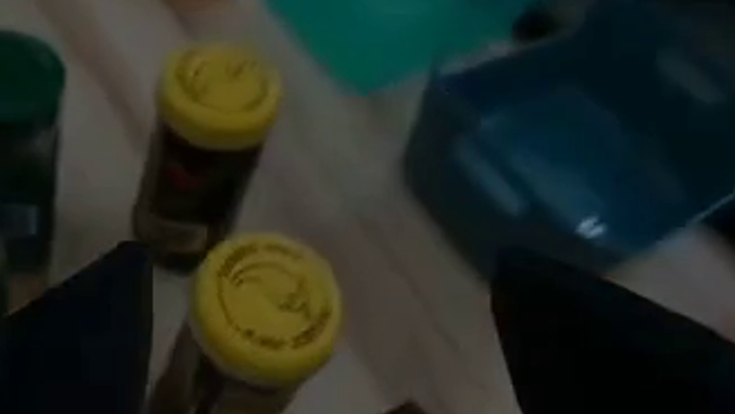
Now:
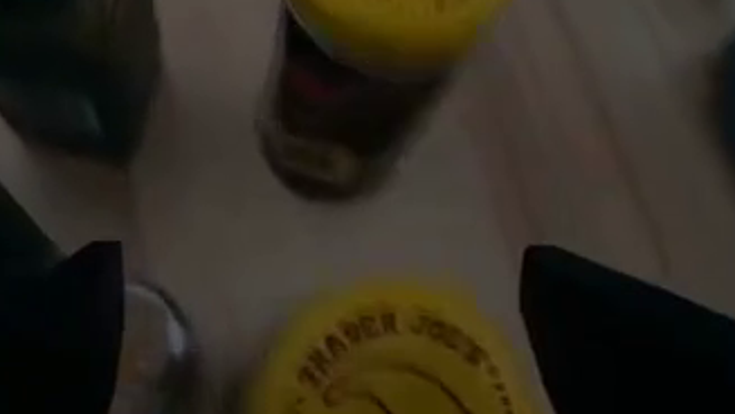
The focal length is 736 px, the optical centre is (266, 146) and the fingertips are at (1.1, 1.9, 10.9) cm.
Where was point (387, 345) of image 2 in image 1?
[255, 257]
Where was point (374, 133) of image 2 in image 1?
[220, 200]
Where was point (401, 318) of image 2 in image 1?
[259, 246]
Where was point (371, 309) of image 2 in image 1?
[245, 243]
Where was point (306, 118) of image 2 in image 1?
[178, 201]
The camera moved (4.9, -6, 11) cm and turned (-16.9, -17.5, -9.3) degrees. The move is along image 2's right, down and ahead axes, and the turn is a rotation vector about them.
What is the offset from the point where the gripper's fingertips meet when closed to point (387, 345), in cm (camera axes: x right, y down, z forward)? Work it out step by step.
In image 1: (255, 257)
Lens distortion: small
Without the rotation = (255, 257) rotated by (16.9, 17.5, 9.3) degrees = (486, 53)
Parallax in y = 53 - 345 = -292 px
Pixels from centre = 53 - 146 = -93 px
Depth = (focal length * move down - pixels from centre * move ahead) / parallax = (736 * (-6) - (-93) * 11) / (-292) = (-4416 - (-1023)) / (-292) = -3393 / (-292) = 11.6 cm
Right of the camera = (x - centre x) * depth / focal length = (387 - 266) * 11.6 / 736 = 1.9 cm
Down from the camera = (y - centre y) * depth / focal length = (345 - 146) * 11.6 / 736 = 3.1 cm
Offset = (right, down, depth) - fingertips = (1.9, 3.1, 11.6) - (1.1, 1.9, 10.9) = (0.8, 1.2, 0.7) cm
Would the fingertips close on that exact spot? maybe
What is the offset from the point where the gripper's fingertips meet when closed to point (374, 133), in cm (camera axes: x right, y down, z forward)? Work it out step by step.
In image 1: (220, 200)
Lens distortion: small
Without the rotation = (220, 200) rotated by (16.9, 17.5, 9.3) degrees = (461, -12)
Parallax in y = -12 - 133 = -145 px
Pixels from centre = -12 - 146 = -158 px
Depth = (focal length * move down - pixels from centre * move ahead) / parallax = (736 * (-6) - (-158) * 11) / (-145) = (-4416 - (-1738)) / (-145) = -2678 / (-145) = 18.5 cm
Right of the camera = (x - centre x) * depth / focal length = (374 - 266) * 18.5 / 736 = 2.7 cm
Down from the camera = (y - centre y) * depth / focal length = (133 - 146) * 18.5 / 736 = -0.3 cm
Offset = (right, down, depth) - fingertips = (2.7, -0.3, 18.5) - (1.1, 1.9, 10.9) = (1.6, -2.2, 7.6) cm
Would the fingertips close on that exact spot? no
